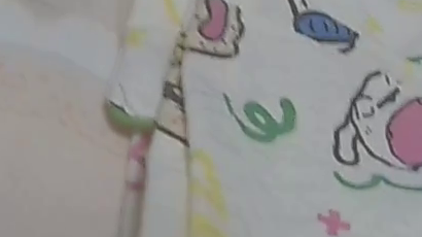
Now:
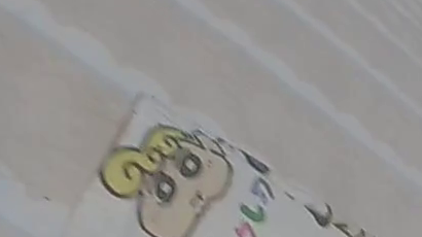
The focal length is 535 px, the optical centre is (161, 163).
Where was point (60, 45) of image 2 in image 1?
out of view
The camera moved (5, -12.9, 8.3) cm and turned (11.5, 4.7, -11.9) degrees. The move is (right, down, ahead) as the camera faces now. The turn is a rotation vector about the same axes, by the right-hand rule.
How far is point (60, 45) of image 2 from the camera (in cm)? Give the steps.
Same point in image 1: out of view, so can't triangulate
Estimated depth: about 20.4 cm
